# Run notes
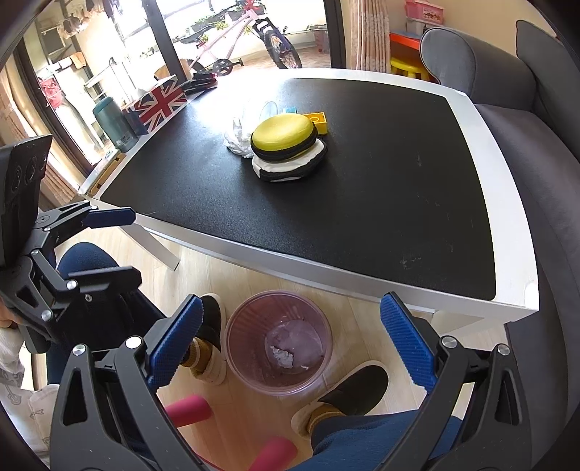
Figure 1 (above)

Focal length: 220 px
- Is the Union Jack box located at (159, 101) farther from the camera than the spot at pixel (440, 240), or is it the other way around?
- the Union Jack box located at (159, 101)
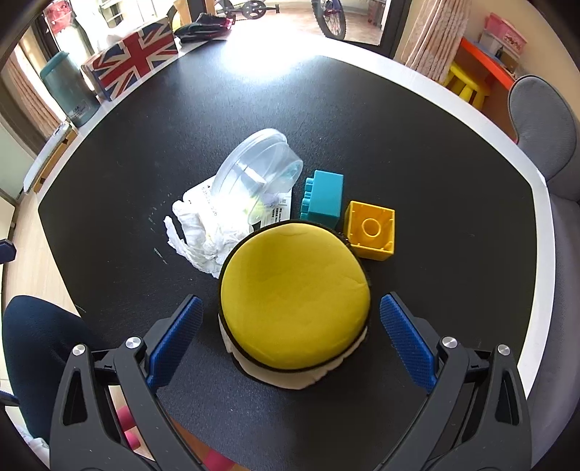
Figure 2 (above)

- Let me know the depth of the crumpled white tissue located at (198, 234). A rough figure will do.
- approximately 0.12 meters
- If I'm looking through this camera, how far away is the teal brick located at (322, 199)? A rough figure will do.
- approximately 0.13 meters
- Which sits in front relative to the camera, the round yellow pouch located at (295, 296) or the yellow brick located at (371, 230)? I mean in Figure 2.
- the round yellow pouch
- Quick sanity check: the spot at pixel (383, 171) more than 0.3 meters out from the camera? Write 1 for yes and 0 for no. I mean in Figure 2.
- 0
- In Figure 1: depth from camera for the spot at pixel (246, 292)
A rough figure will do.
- approximately 0.66 meters
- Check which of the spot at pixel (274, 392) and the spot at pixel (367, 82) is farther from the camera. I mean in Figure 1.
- the spot at pixel (367, 82)
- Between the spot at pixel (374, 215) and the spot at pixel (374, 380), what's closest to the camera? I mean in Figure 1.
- the spot at pixel (374, 215)
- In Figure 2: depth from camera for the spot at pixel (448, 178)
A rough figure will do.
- approximately 0.18 meters
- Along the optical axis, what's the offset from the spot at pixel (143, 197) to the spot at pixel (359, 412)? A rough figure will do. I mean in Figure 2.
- approximately -0.06 meters
